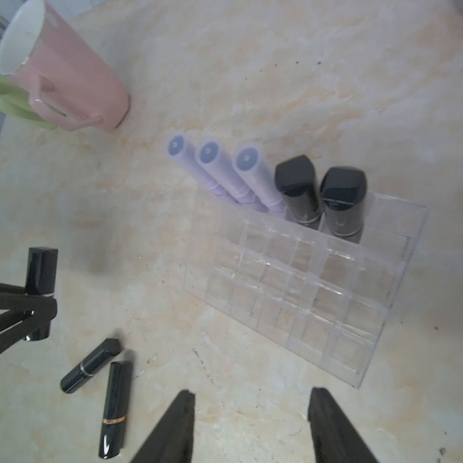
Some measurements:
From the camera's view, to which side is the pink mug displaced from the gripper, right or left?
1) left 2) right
1

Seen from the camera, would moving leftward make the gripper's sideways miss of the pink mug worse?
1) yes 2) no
2

